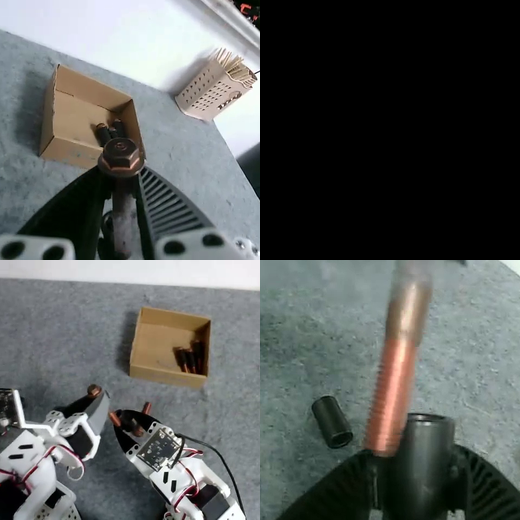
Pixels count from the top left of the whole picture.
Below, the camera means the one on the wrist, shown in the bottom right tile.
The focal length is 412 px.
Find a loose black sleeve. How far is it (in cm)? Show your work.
Position in the image: (331, 423)
Edge pixels: (319, 397), (343, 446)
Size in pixels = √((343 − 319)² + (446 − 397)²) = 55 px
Real size ≈ 3.8 cm
Distance = focal length × real size ÷ size in pixels = 412 × 3.8 ÷ 55 = 28.5 cm
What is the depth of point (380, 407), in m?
0.102
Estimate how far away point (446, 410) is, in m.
0.336
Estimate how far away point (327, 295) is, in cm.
40.0
